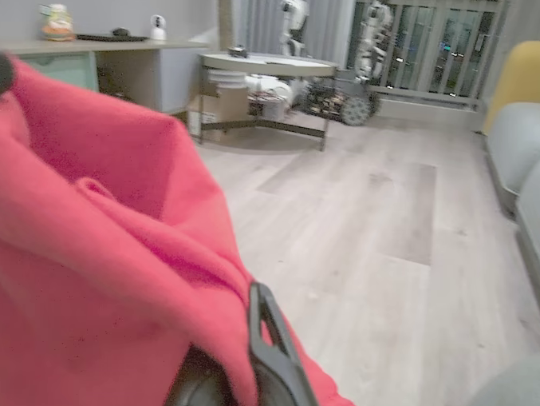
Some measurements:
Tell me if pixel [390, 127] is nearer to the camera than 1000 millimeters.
no
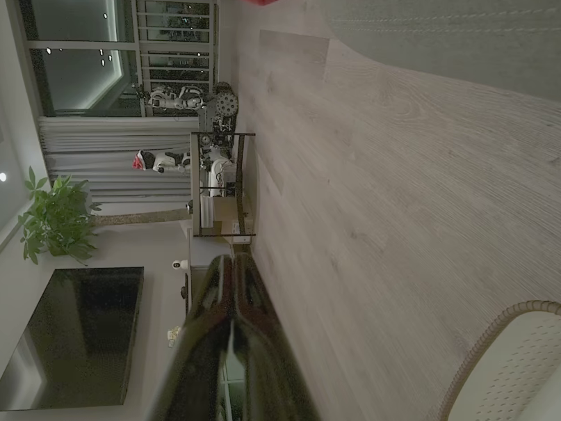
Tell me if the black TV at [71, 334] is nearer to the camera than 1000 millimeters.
no
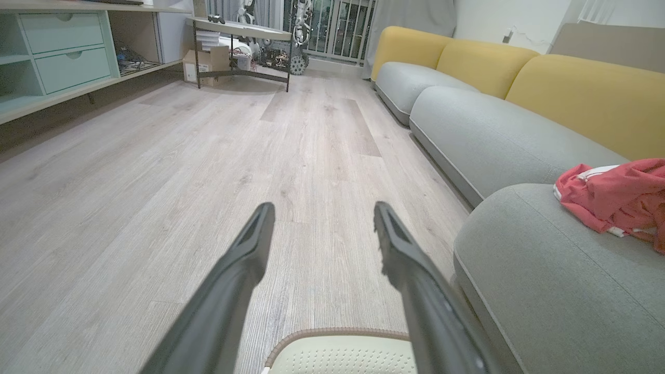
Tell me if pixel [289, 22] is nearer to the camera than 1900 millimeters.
no
